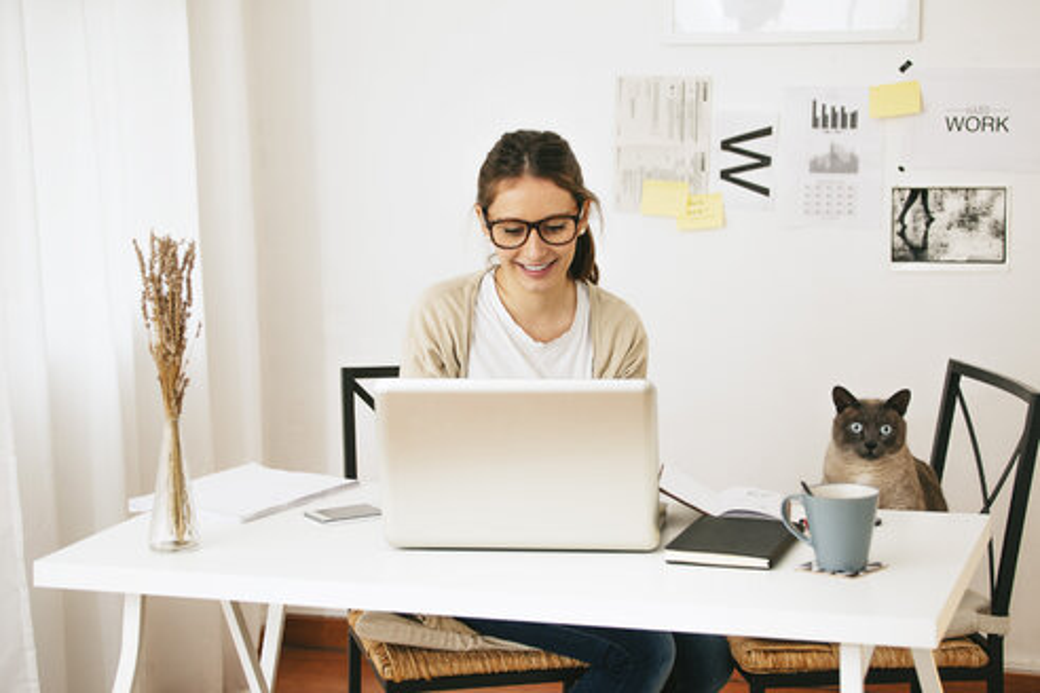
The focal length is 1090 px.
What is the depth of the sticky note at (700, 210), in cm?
260.7
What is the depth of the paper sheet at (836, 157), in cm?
255.1
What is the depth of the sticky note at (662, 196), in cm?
261.5
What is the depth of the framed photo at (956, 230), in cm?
252.7
